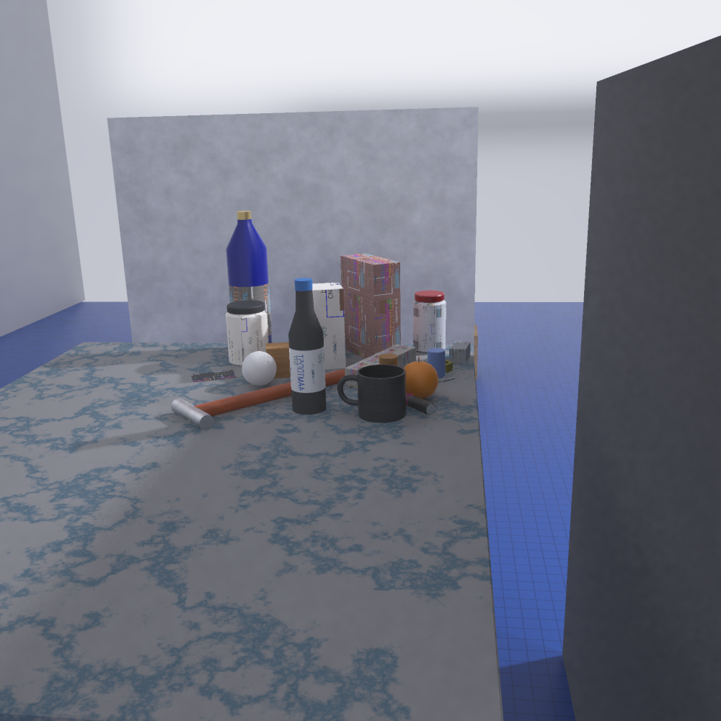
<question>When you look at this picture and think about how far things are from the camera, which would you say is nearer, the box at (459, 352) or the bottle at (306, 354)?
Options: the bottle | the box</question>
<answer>the bottle</answer>
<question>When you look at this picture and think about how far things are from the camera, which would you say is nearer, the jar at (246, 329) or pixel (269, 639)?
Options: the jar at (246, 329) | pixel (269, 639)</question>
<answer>pixel (269, 639)</answer>
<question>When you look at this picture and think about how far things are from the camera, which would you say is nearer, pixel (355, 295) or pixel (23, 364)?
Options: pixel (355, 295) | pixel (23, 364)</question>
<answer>pixel (355, 295)</answer>
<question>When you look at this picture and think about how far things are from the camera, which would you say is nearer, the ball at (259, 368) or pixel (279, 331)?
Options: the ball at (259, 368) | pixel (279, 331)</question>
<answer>the ball at (259, 368)</answer>
